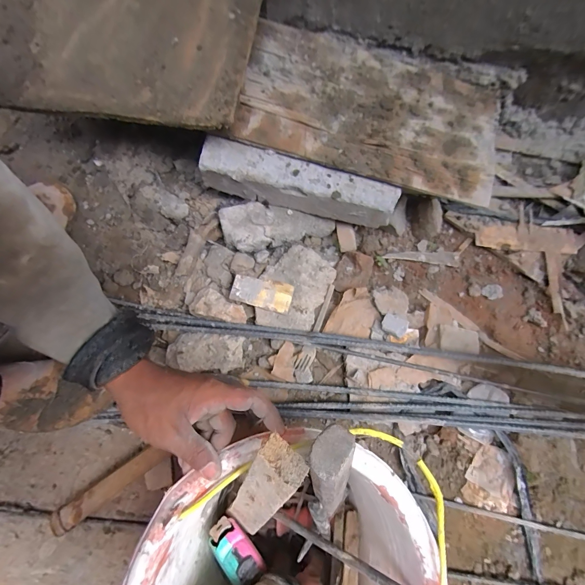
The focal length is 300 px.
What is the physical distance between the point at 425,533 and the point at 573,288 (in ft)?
1.821

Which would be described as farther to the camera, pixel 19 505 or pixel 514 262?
pixel 514 262

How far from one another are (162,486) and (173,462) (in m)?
0.034

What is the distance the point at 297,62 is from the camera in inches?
18.25

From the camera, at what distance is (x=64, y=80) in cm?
40.7

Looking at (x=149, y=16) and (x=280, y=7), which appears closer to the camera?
(x=149, y=16)

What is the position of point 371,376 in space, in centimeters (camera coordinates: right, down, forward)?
(12.8, 13.7, 49.0)

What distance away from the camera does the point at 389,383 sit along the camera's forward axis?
1.612 feet

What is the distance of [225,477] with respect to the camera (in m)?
0.284

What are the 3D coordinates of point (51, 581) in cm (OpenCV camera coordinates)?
(-33.7, 40.5, 42.1)

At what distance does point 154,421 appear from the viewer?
0.259 metres

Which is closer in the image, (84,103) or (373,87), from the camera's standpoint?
(84,103)

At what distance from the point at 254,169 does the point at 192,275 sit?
0.207 metres

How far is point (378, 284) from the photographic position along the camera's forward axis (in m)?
0.560

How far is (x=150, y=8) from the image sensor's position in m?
0.419

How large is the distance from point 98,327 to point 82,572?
41.7 centimetres

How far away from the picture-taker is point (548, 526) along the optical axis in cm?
46.0

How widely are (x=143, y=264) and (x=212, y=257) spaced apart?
0.397 ft

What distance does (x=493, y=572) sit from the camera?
45.4 centimetres

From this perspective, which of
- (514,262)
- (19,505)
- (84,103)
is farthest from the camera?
(514,262)

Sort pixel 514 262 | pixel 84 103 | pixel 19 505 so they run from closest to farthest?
pixel 84 103
pixel 19 505
pixel 514 262

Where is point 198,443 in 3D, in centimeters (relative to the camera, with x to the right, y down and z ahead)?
(-8.6, 13.8, 27.5)

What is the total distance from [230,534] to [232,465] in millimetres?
151
